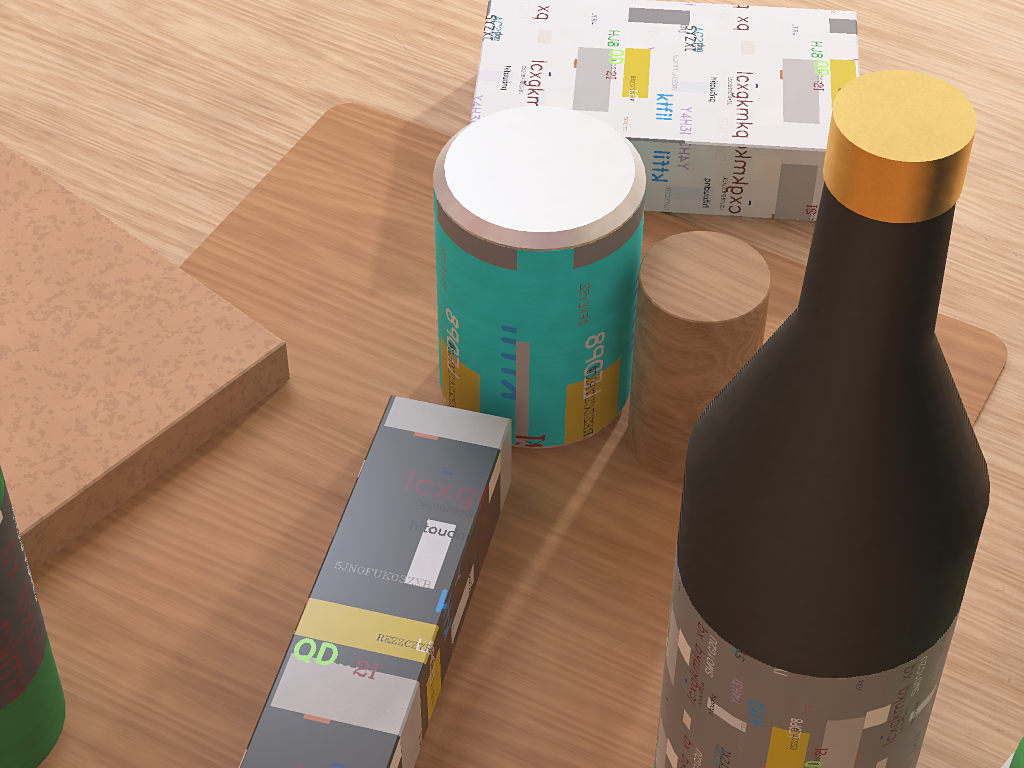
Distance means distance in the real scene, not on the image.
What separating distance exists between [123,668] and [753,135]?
1.084ft

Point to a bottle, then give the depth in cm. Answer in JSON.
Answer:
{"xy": [835, 475], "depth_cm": 47.2}

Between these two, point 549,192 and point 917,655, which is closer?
point 917,655

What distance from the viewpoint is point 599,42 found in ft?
2.83

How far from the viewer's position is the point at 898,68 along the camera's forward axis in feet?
3.01

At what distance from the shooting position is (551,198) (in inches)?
27.20

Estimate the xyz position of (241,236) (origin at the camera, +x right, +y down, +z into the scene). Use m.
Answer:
(-0.112, -0.061, 0.838)

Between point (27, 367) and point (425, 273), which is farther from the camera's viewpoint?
point (425, 273)

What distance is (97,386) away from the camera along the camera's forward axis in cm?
75.1

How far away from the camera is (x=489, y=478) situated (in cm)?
70.3

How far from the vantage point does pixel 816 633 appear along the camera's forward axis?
49.7 cm

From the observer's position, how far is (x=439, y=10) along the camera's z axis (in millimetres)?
945

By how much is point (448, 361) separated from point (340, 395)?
5.3cm

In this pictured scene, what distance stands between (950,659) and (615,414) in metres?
0.15

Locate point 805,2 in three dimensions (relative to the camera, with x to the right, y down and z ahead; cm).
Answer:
(13.8, -17.9, 95.0)

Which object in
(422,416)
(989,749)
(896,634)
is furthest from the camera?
(422,416)

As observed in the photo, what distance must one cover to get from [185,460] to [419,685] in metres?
0.16

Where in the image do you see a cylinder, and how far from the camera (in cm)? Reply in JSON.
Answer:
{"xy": [690, 338], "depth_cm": 69.1}

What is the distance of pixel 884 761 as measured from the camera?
1.798ft
